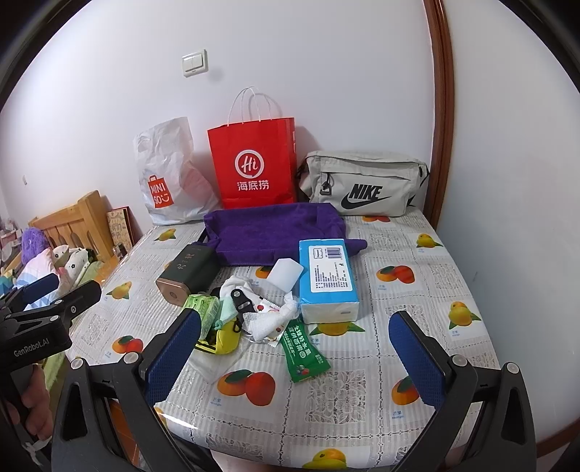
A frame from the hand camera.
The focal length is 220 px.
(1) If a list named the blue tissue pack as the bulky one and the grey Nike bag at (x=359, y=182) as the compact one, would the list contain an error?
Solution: yes
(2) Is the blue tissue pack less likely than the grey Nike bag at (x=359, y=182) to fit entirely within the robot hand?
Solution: no
